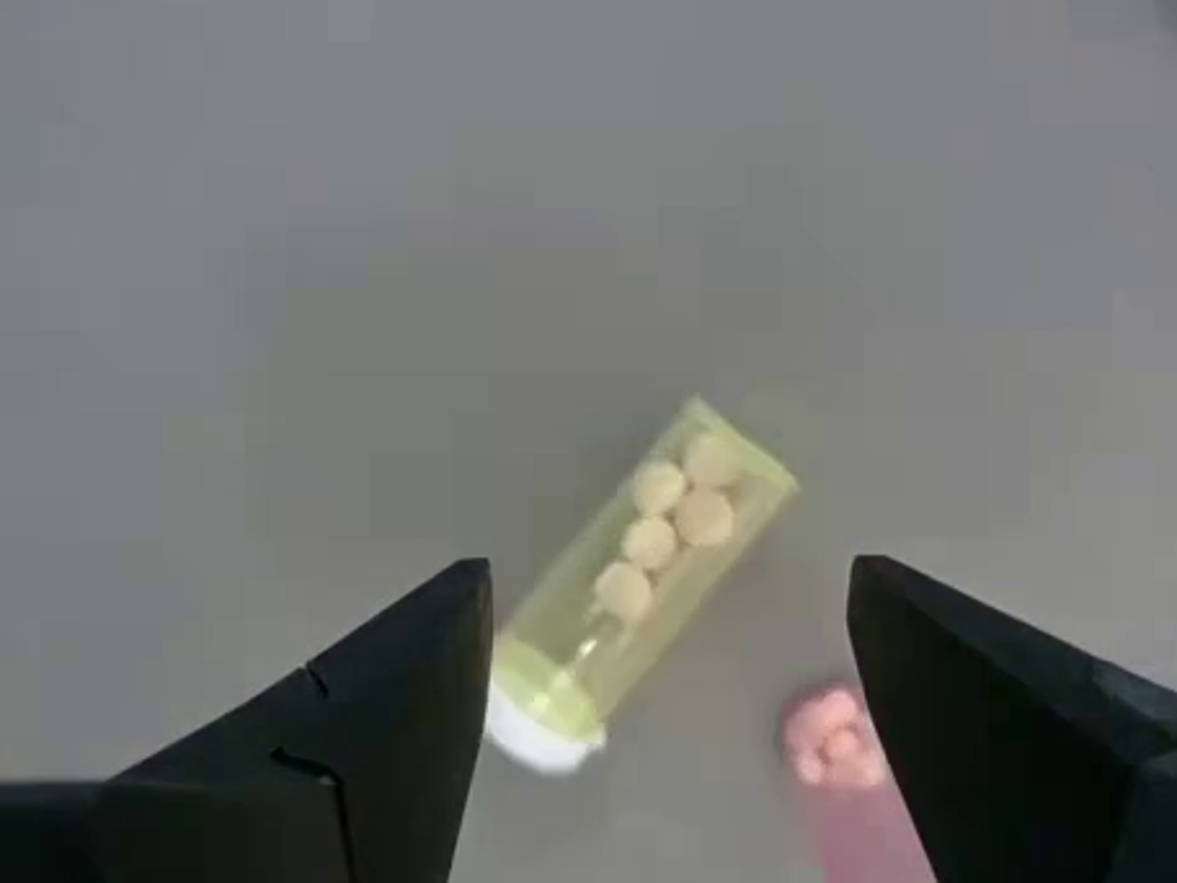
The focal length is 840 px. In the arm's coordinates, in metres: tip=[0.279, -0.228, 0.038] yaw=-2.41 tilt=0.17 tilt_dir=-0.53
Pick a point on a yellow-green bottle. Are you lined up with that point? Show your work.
Yellow-green bottle: pixel (623, 587)
Where the gripper would land: (685, 533)
Gap right in the image ≈ -0.010 m
Gap up in the image ≈ -0.010 m
Image right, in the arm's axes = (cos(yaw), sin(yaw)) = (cos(-2.41), sin(-2.41)) = (-0.744, -0.668)
Image up, in the arm's axes = (-sin(yaw), cos(yaw)) = (0.668, -0.744)
Move = gap right * image right + gap up * image up = -0.010 * (-0.744, -0.668) + (-0.010) * (0.668, -0.744) = (0.001, 0.014) m
Goal = tip + move = (0.279, -0.228) + (0.001, 0.014) = (0.280, -0.214) m
Length of the move = sqrt(0.001^2 + 0.014^2) = 0.014 m
Lined up (within 0.02 m)? 0.014 < 0.02, so yes
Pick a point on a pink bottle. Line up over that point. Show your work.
Pink bottle: pixel (850, 775)
Where the gripper would land: (685, 533)
Gap right in the image ≈ 0.032 m
Gap up in the image ≈ -0.051 m
Image right, in the arm's axes = (cos(yaw), sin(yaw)) = (cos(-2.41), sin(-2.41)) = (-0.744, -0.668)
Image up, in the arm's axes = (-sin(yaw), cos(yaw)) = (0.668, -0.744)
Move = gap right * image right + gap up * image up = 0.032 * (-0.744, -0.668) + (-0.051) * (0.668, -0.744) = (-0.058, 0.017) m
Goal = tip + move = (0.279, -0.228) + (-0.058, 0.017) = (0.221, -0.211) m
Length of the move = sqrt((-0.058)^2 + 0.017^2) = 0.060 m
Lined up already (within 0.02 m)? 0.060 >= 0.02, so no
